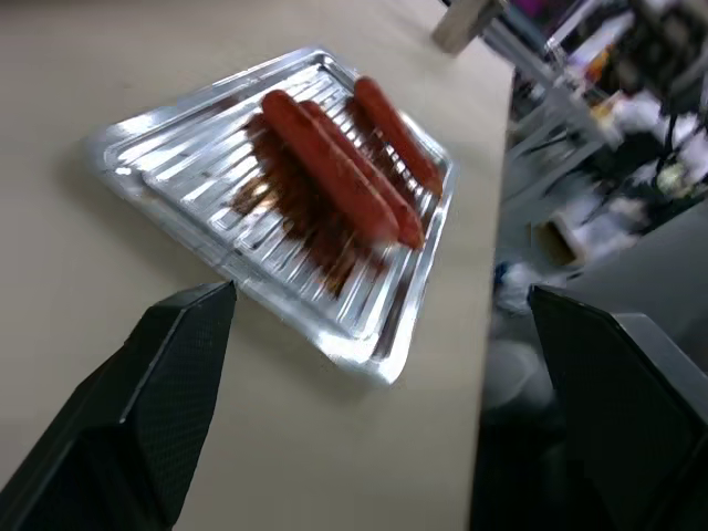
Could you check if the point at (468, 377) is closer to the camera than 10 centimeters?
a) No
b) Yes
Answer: a
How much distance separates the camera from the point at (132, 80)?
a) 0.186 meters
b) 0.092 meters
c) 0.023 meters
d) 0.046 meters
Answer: a
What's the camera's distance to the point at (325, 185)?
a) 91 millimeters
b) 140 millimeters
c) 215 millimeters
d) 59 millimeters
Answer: c
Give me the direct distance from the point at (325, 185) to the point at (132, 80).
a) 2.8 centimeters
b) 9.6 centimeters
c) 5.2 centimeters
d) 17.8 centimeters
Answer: b
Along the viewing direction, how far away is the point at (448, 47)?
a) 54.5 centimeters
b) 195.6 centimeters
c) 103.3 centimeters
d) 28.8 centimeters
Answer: a
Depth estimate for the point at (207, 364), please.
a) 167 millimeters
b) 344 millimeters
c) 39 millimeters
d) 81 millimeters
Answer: d
